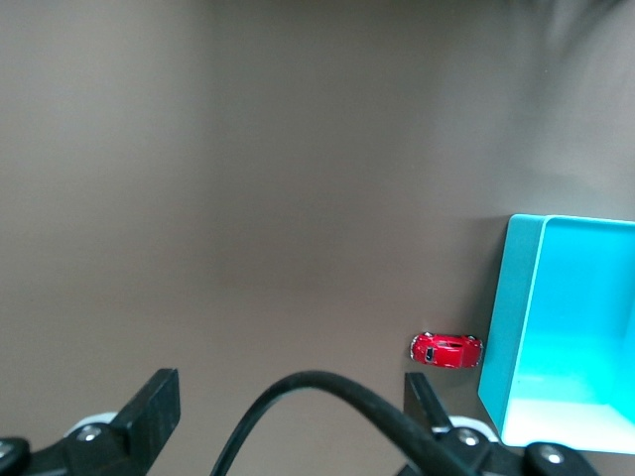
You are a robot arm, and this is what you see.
What lateral offset separates the red beetle toy from the gripper's fingertips?
=> right: 164 mm
How far forward, along the gripper's axis, is the red beetle toy from the tips of the jaws?
=> approx. 341 mm
